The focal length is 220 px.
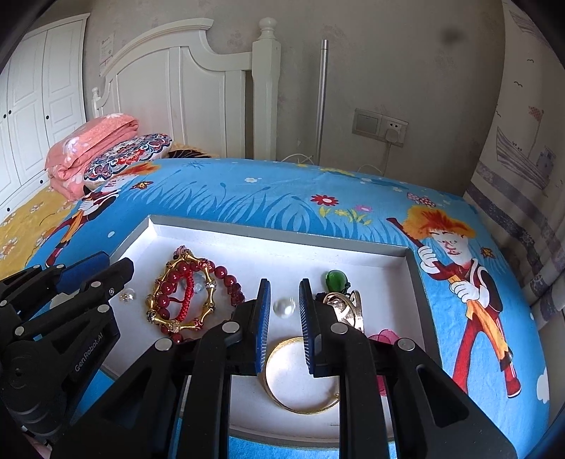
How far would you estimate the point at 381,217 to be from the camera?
11.43 inches

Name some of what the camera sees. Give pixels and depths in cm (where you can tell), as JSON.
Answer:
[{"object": "green pendant", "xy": [335, 278], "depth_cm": 18.9}, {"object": "shallow white tray", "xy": [247, 235], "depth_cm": 21.4}, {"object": "small clear bead", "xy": [128, 294]}, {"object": "gold bamboo bangle", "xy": [174, 325]}, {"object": "clear round bead", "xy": [284, 306]}, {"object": "plain gold bangle", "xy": [279, 395]}]

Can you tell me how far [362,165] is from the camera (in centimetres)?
68.4

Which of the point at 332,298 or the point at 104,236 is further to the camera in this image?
the point at 104,236

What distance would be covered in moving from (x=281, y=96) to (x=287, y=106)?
0.138 feet

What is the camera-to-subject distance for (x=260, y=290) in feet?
0.352

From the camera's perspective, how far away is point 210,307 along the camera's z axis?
0.161m

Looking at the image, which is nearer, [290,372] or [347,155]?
[290,372]

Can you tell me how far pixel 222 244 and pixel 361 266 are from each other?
0.143 m

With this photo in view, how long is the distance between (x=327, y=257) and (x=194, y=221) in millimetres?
142

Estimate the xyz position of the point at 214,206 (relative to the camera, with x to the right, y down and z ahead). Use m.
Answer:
(-0.097, -0.037, 0.293)

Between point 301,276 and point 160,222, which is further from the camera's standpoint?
point 160,222

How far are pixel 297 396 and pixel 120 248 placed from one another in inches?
8.31

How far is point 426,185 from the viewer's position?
62.1 centimetres

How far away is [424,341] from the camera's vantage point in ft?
0.424

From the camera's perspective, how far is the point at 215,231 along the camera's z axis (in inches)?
8.55

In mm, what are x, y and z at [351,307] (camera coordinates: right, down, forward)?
(45, 49, 134)

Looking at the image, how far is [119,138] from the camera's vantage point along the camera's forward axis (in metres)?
0.810
